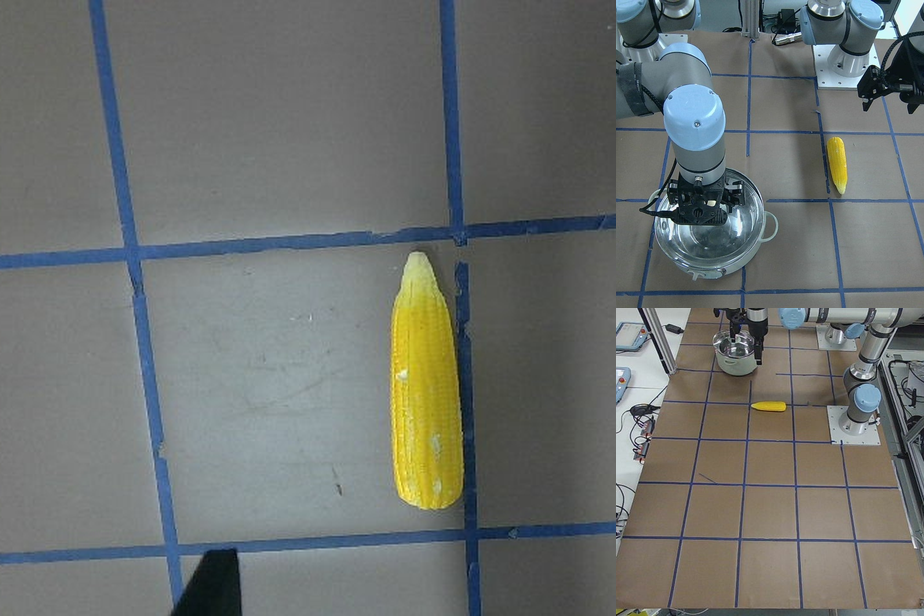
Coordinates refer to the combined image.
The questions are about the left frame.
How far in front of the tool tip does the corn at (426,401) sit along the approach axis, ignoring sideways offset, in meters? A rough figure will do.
0.28
